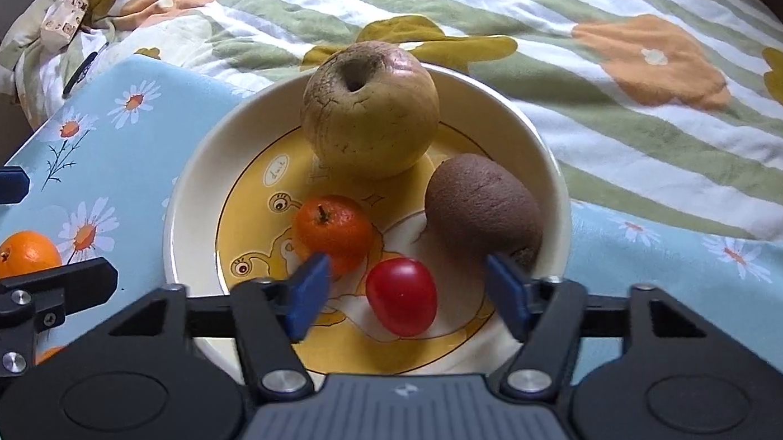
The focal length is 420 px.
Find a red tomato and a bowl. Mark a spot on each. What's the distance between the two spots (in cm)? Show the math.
Red tomato: at (401, 303), depth: about 16.6 cm
Bowl: at (199, 176), depth: about 20.9 cm
Gap across the image: about 12.2 cm
Depth gap = 20.9 - 16.6 = 4.3 cm
Total distance = sqrt(gap across the image^2 + depth gap^2) = sqrt(12.2^2 + 4.3^2) = 12.9 cm
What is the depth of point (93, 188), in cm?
24.4
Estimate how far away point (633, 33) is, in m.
0.614
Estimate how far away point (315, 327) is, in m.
0.180
